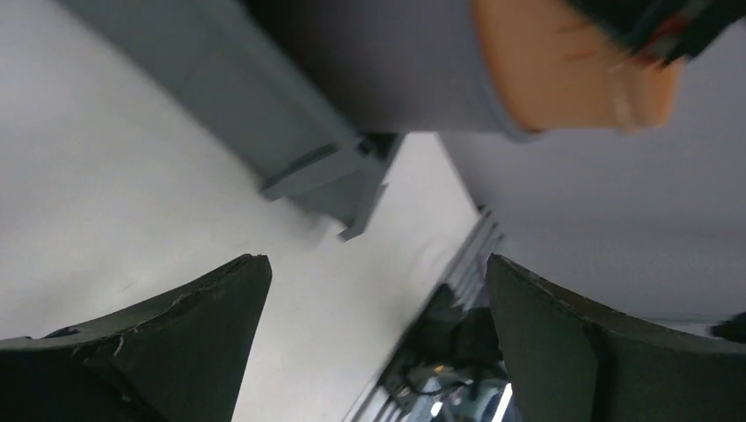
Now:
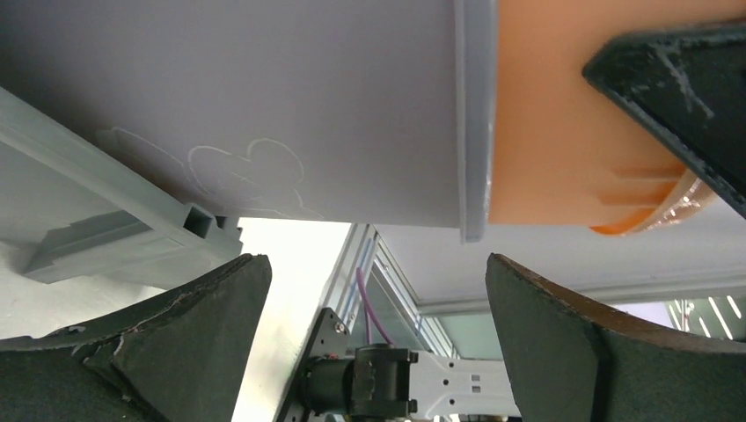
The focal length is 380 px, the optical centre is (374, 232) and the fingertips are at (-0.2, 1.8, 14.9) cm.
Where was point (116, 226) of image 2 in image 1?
[317, 155]
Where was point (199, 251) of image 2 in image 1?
[359, 172]
